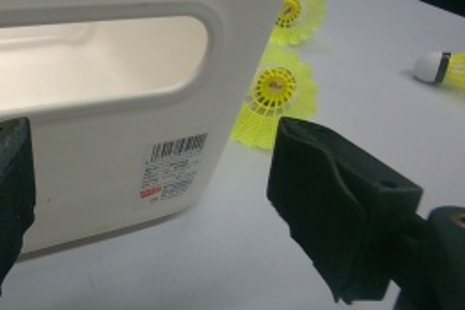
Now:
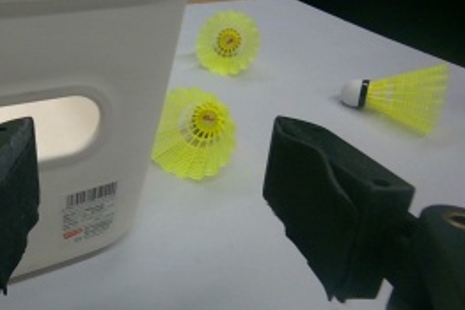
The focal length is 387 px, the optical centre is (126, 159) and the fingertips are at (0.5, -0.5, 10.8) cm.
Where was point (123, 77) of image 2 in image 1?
out of view
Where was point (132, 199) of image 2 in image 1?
[215, 157]
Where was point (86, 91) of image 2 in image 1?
[201, 10]
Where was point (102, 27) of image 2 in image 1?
out of view
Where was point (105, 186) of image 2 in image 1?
[194, 138]
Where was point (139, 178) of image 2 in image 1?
[227, 132]
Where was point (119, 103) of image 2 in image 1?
[230, 32]
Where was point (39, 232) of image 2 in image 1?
[117, 187]
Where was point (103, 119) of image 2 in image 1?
[211, 51]
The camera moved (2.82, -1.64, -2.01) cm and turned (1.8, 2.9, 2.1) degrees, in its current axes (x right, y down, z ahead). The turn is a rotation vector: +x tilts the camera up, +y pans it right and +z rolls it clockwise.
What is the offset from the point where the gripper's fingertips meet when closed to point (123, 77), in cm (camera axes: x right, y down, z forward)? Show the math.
In image 1: out of view, so can't triangulate
Depth ≈ 13.8 cm
Right of the camera = (x - centre x) × depth / focal length = (123 - 126) × 13.8 / 387 = -0.1 cm
Down from the camera = (y - centre y) × depth / focal length = (77 - 159) × 13.8 / 387 = -2.9 cm
Offset = (right, down, depth) - fingertips = (-0.1, -2.9, 13.8) - (0.5, -0.5, 10.8) = (-0.6, -2.4, 3.0) cm
Between the fingers? no
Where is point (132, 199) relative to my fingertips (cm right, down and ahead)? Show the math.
In image 1: (215, 157)
Lens distortion: small
Corrected for the turn = (215, 157) rotated by (-1.8, -2.9, -2.1) degrees = (195, 166)
Parallax in x = 195 - 132 = 63 px
Pixels from centre = 195 - 126 = 69 px
Depth = (focal length × move right - pixels from centre × move ahead) / parallax = (387 × 2.82 - 69 × (-2.01)) / 63 = (1091.34 - (-138.69)) / 63 = 1230.03 / 63 = 19.5 cm
Right of the camera = (x - centre x) × depth / focal length = (132 - 126) × 19.5 / 387 = 0.3 cm
Down from the camera = (y - centre y) × depth / focal length = (199 - 159) × 19.5 / 387 = 2.0 cm
Offset = (right, down, depth) - fingertips = (0.3, 2.0, 19.5) - (0.5, -0.5, 10.8) = (-0.2, 2.5, 8.7) cm
Between the fingers? no
